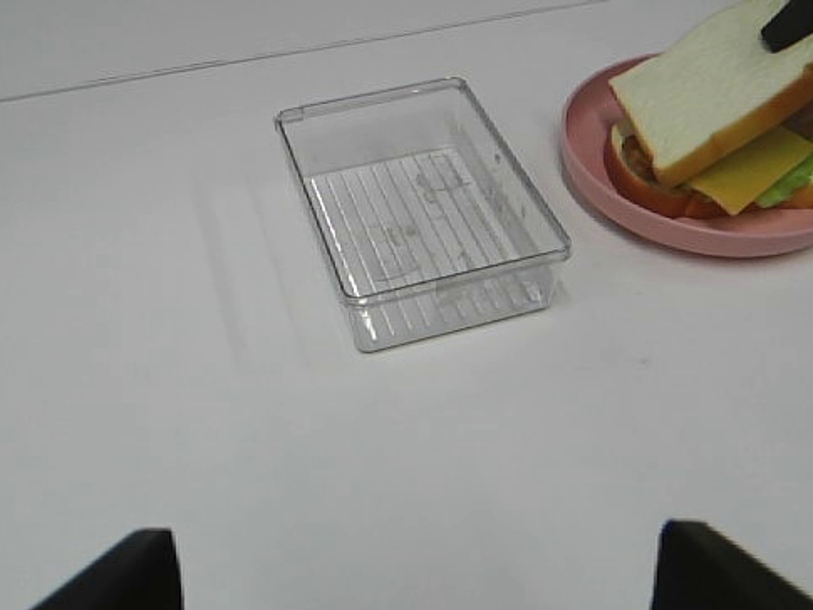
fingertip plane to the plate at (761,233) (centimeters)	38.9
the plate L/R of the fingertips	right
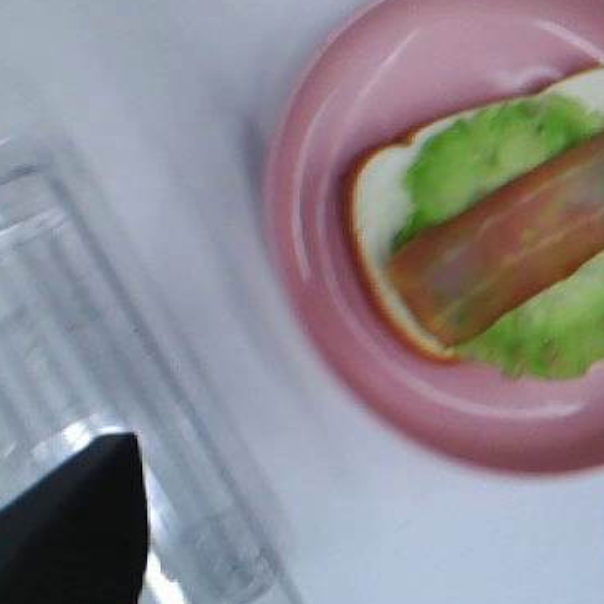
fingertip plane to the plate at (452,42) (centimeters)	25.3
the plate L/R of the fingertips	right
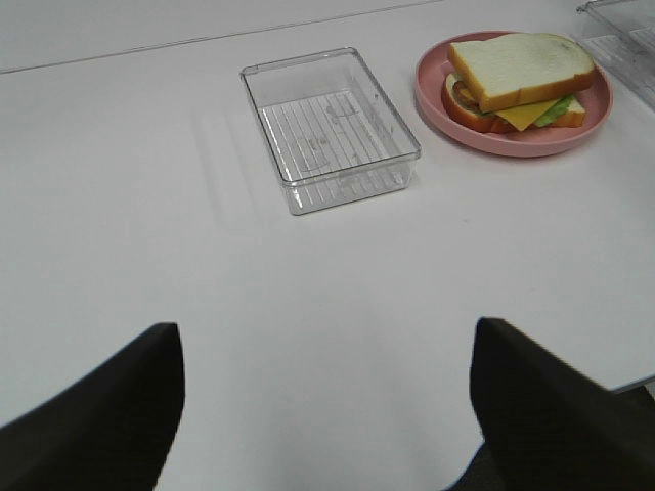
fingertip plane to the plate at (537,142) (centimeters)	39.0
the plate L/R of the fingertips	right
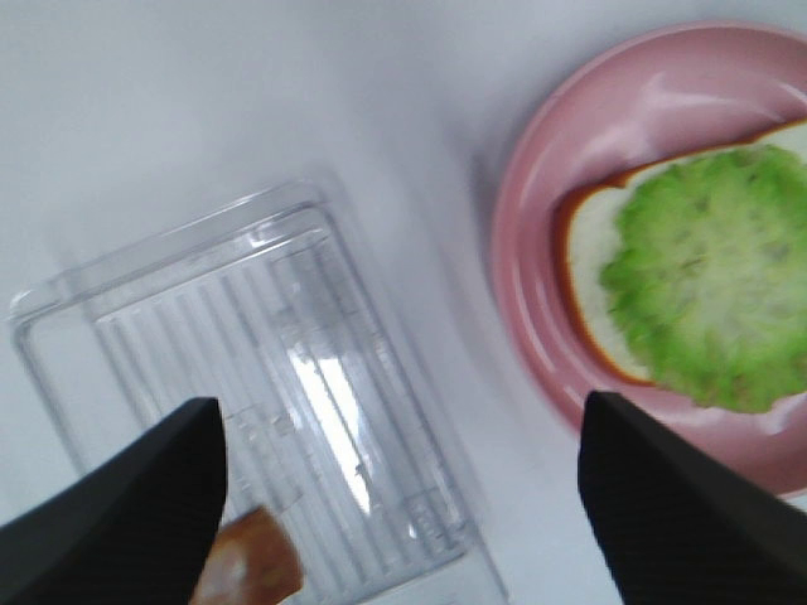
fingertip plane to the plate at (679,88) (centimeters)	20.0
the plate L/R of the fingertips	right
